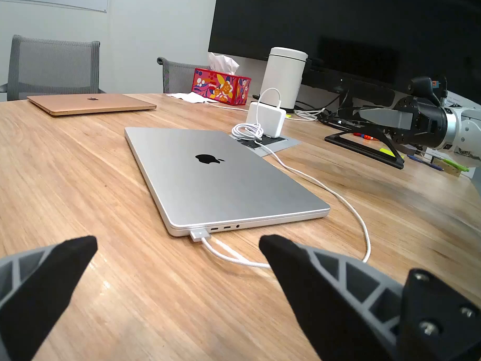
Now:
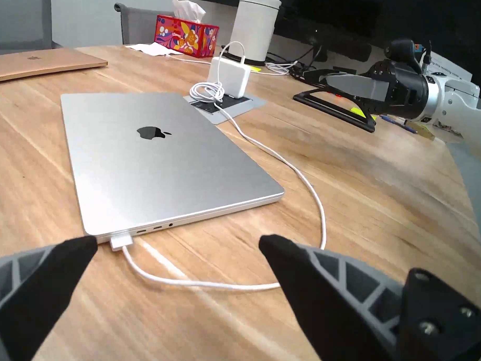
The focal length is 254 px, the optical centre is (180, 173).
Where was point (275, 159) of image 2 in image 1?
[316, 186]
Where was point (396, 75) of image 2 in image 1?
[418, 108]
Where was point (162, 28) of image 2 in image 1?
[199, 79]
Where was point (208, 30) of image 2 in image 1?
[242, 81]
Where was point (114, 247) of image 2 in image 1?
[195, 238]
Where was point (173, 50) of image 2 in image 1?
[209, 99]
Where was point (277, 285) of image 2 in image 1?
hidden
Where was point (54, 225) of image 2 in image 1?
[137, 221]
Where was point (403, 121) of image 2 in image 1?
[430, 159]
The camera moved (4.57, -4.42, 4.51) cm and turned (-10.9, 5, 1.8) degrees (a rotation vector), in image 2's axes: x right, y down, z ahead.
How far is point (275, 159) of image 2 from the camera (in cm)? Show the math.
In image 1: (316, 186)
Lens distortion: small
Corrected for the turn = (316, 186) rotated by (10.9, -5, -1.8) degrees = (289, 134)
Shift in y = 134 − 159 = -25 px
Pixels from centre = 134 − 173 = -39 px
Depth = (focal length × move down − pixels from centre × move ahead) / shift = (254 × (-4.42) − (-39) × 4.51) / (-25) = (-1122.68 − (-175.89)) / (-25) = -946.79 / (-25) = 37.9 cm
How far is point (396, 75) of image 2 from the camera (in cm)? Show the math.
In image 1: (418, 108)
Lens distortion: too large to triangulate
Depth ≈ 27.4 cm
